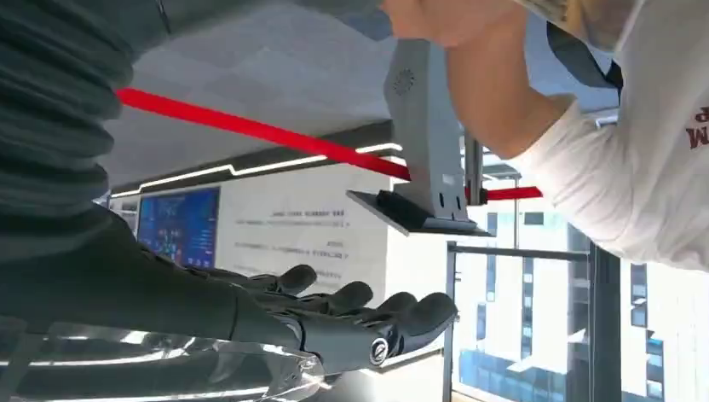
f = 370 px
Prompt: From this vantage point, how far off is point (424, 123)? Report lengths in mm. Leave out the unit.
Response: 1146

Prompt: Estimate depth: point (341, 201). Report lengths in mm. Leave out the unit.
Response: 3181

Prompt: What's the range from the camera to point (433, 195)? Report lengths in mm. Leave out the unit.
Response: 1103

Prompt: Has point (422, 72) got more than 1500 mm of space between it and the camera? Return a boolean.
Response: false

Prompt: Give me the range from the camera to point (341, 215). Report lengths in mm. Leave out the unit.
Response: 3157

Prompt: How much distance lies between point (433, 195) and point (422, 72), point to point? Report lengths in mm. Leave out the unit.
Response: 395

